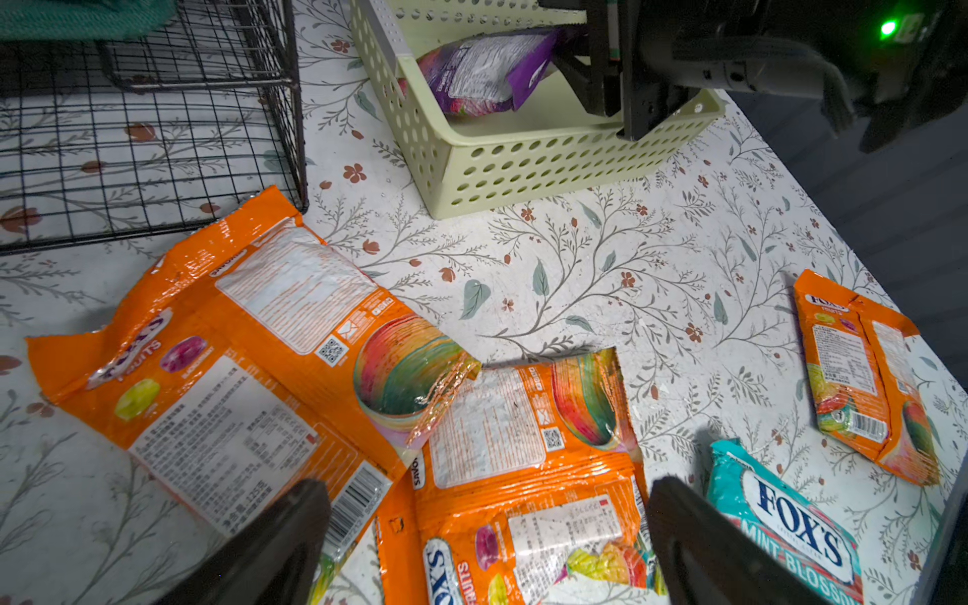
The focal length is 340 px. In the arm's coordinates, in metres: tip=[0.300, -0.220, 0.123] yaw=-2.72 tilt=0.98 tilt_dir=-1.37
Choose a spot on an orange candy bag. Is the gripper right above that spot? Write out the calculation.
Orange candy bag: pixel (260, 372)
Going straight down, the gripper lands at: (428, 492)
Error right in the image ≈ -0.085 m
Error up in the image ≈ 0.048 m
Image right, in the arm's axes = (cos(yaw), sin(yaw)) = (cos(-2.72), sin(-2.72)) = (-0.912, -0.409)
Image up, in the arm's axes = (-sin(yaw), cos(yaw)) = (0.409, -0.912)
Move = error right × image right + error up × image up = -0.085 × (-0.912, -0.409) + 0.048 × (0.409, -0.912) = (0.097, -0.009) m
Goal = tip + move = (0.300, -0.220) + (0.097, -0.009) = (0.397, -0.229) m
Distance to move = √(0.097² + (-0.009)²) = 0.097 m
Lined up (within 0.02 m)? 0.097 ≥ 0.02, so no
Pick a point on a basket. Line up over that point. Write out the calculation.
Basket: pixel (485, 162)
Going straight down, the gripper lands at: (428, 492)
Error right in the image ≈ 0.017 m
Error up in the image ≈ 0.175 m
Image right, in the arm's axes = (cos(yaw), sin(yaw)) = (cos(-2.72), sin(-2.72)) = (-0.912, -0.409)
Image up, in the arm's axes = (-sin(yaw), cos(yaw)) = (0.409, -0.912)
Move = error right × image right + error up × image up = 0.017 × (-0.912, -0.409) + 0.175 × (0.409, -0.912) = (0.056, -0.167) m
Goal = tip + move = (0.300, -0.220) + (0.056, -0.167) = (0.356, -0.387) m
Distance to move = √(0.056² + (-0.167)²) = 0.176 m
Already lined up (within 0.02 m)? 0.176 ≥ 0.02, so no
